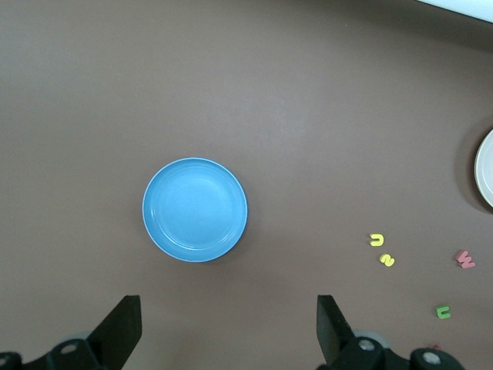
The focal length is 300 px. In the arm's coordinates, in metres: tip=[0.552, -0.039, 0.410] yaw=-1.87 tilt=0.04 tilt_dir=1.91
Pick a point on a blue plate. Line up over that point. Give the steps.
Blue plate: pixel (196, 210)
Where the gripper would land: (250, 196)
Gap right in the picture ≈ -0.105 m
Gap up in the picture ≈ -0.023 m
Picture right, in the arm's axes = (cos(yaw), sin(yaw)) = (cos(-1.87), sin(-1.87)) = (-0.295, -0.956)
Picture up, in the arm's axes = (-sin(yaw), cos(yaw)) = (0.956, -0.295)
Move = gap right × picture right + gap up × picture up = -0.105 × (-0.295, -0.956) + (-0.023) × (0.956, -0.295) = (0.009, 0.107) m
New position = tip + move = (0.552, -0.039) + (0.009, 0.107) = (0.561, 0.068) m
Distance to move = √(0.009² + 0.107²) = 0.107 m
Lined up before the move (within 0.02 m)? 0.107 ≥ 0.02, so no
